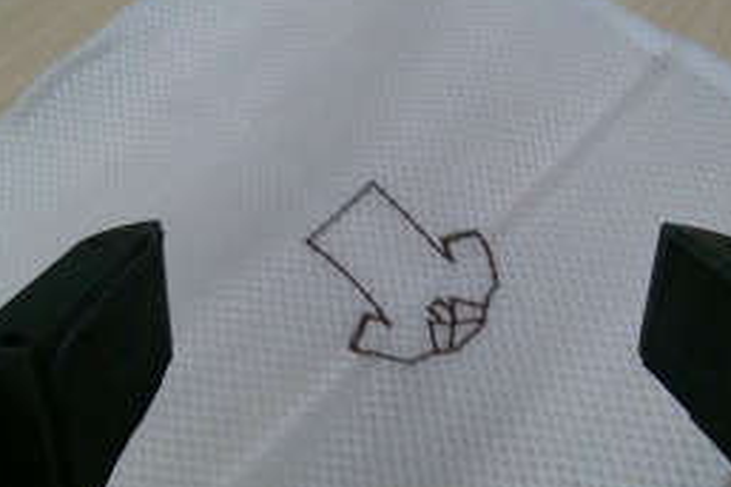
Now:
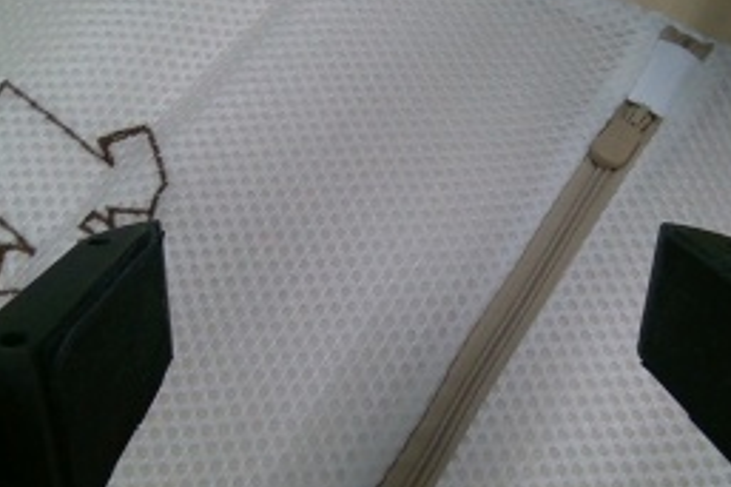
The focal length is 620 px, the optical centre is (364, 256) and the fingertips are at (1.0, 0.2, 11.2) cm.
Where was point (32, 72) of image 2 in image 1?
[393, 176]
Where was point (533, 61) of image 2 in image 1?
out of view
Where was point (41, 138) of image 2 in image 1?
[399, 231]
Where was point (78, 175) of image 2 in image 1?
[426, 266]
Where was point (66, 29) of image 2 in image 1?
[420, 141]
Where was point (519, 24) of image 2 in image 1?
out of view
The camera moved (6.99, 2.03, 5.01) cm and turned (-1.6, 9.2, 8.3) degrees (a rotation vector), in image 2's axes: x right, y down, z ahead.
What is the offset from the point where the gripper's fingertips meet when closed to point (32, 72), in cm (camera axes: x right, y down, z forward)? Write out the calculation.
Same point in image 1: (393, 176)
Lens distortion: small
Corrected for the turn = (393, 176) rotated by (1.6, -9.2, -8.3) degrees = (280, 162)
Disparity in x = 280 - 32 = 248 px
Pixels from centre = 280 - 364 = -84 px
Depth = (focal length × move right - pixels from centre × move ahead) / disparity = (620 × 6.99 - (-84) × 5.01) / 248 = (4333.8 - (-420.84)) / 248 = 4754.64 / 248 = 19.2 cm
Right of the camera ≈ -10.4 cm
Down from the camera ≈ -5.8 cm
From the fingertips = (right, down, depth) - fingertips = (-10.4, -5.8, 19.2) - (1.0, 0.2, 11.2) = (-11.4, -6.0, 8.0) cm
Would closing now pinch that exact spot? no
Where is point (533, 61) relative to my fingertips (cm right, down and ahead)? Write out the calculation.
Same point in image 1: out of view, so can't triangulate
Depth ≈ 19.7 cm
Right of the camera = (x - centre x) × depth / focal length = (533 - 364) × 19.7 / 620 = 5.4 cm
Down from the camera = (y - centre y) × depth / focal length = (61 - 256) × 19.7 / 620 = -6.2 cm
From the fingertips = (right, down, depth) - fingertips = (5.4, -6.2, 19.7) - (1.0, 0.2, 11.2) = (4.4, -6.4, 8.5) cm
Would closing now pinch that exact spot? no
